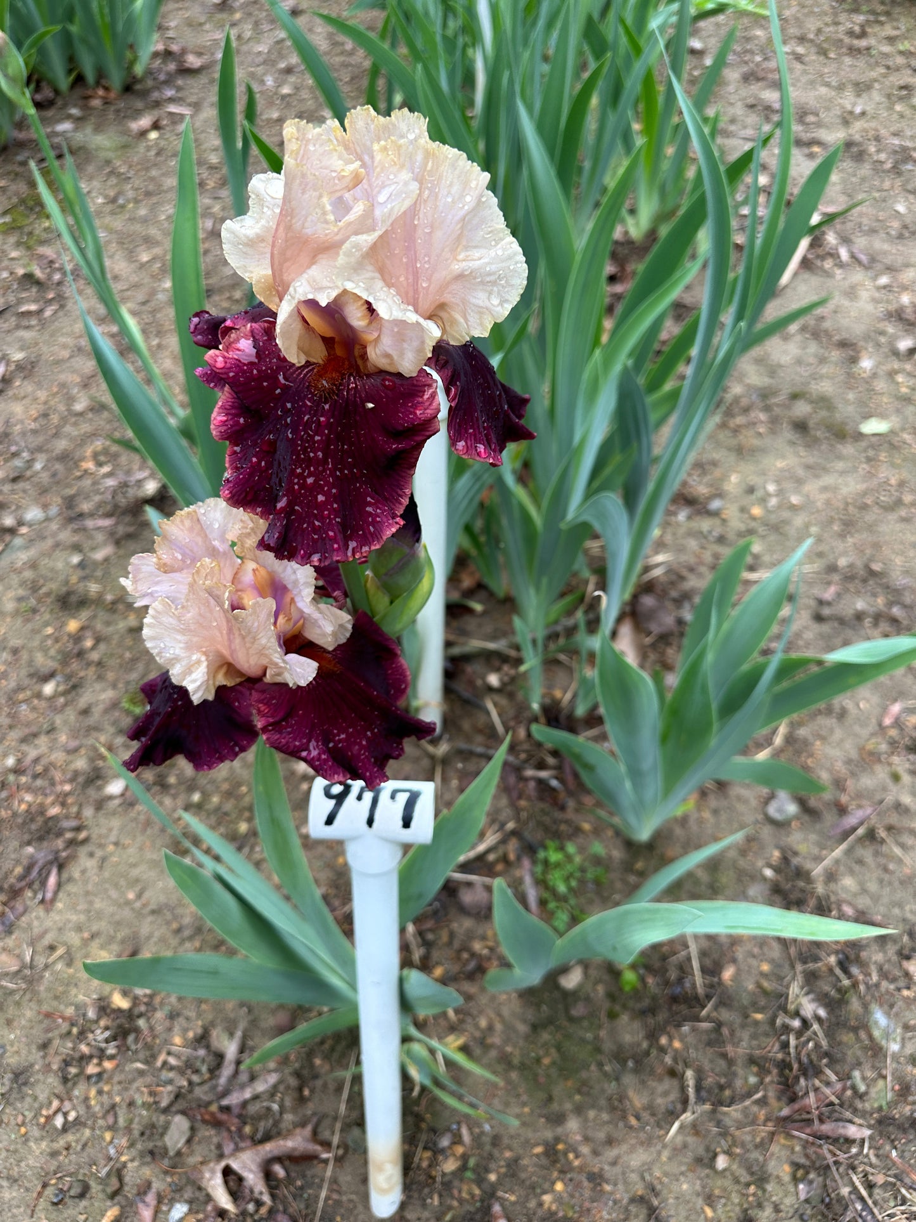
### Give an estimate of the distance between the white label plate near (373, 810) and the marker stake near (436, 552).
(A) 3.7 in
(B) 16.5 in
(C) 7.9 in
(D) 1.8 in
C

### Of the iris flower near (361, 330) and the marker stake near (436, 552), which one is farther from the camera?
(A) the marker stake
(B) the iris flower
A

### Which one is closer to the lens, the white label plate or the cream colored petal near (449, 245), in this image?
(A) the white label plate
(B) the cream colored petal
B

